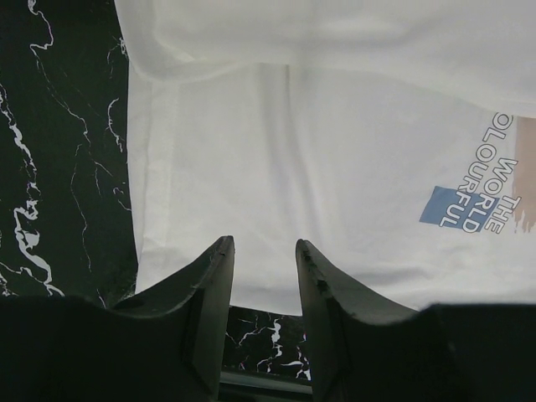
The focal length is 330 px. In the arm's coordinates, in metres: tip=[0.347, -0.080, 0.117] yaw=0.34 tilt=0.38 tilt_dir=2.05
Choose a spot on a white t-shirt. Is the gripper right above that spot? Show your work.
White t-shirt: at (270, 140)
Where the gripper would land: (274, 164)
Gap right in the picture ≈ -0.003 m
Gap up in the picture ≈ 0.018 m
Picture right, in the arm's axes = (cos(yaw), sin(yaw)) = (cos(0.34), sin(0.34)) = (0.943, 0.333)
Picture up, in the arm's axes = (-sin(yaw), cos(yaw)) = (-0.333, 0.943)
Move = gap right × picture right + gap up × picture up = -0.003 × (0.943, 0.333) + 0.018 × (-0.333, 0.943) = (-0.009, 0.016) m
Target = tip + move = (0.347, -0.080) + (-0.009, 0.016) = (0.338, -0.064) m
Length of the move = √((-0.009)² + 0.016²) = 0.018 m
Lined up (within 0.02 m)? 0.018 < 0.02, so yes
